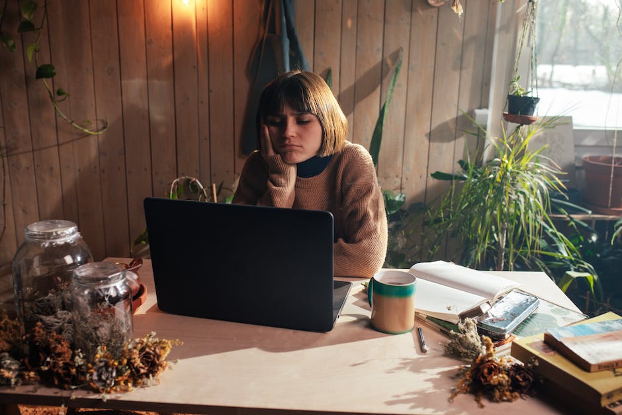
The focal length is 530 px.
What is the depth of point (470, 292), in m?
1.282
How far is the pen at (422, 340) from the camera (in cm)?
111.0
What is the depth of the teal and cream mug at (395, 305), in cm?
114.5
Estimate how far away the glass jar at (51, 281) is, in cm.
111.0
